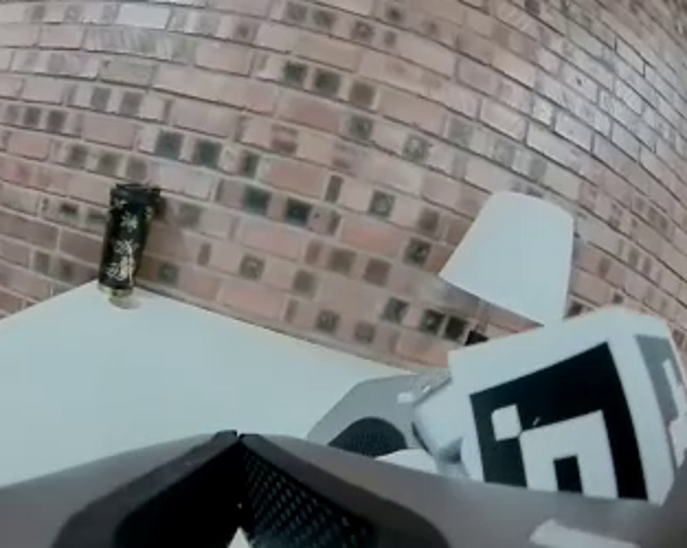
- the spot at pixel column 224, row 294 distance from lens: 0.60 m
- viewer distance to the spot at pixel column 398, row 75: 0.60 m
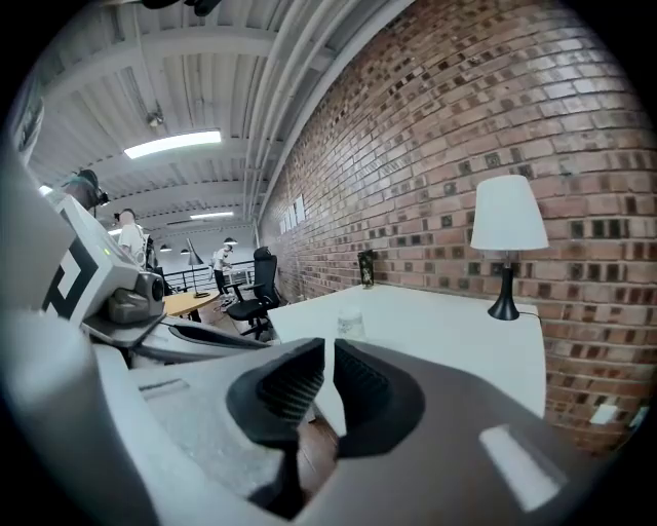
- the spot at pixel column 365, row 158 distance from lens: 0.80 m
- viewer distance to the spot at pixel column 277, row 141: 2.19 m
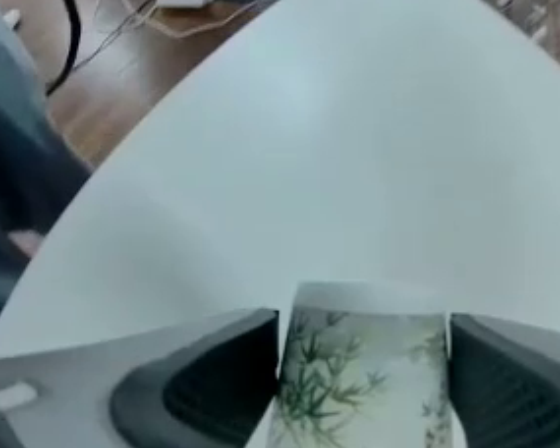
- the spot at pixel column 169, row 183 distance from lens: 0.16 m
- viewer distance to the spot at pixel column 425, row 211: 0.17 m
